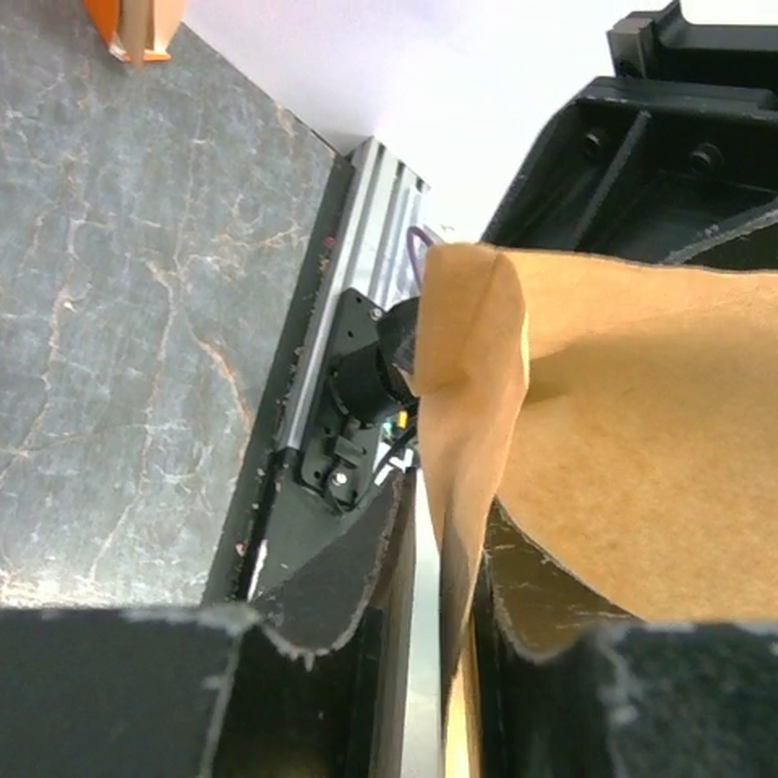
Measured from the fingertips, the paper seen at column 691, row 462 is 2.1 inches away.
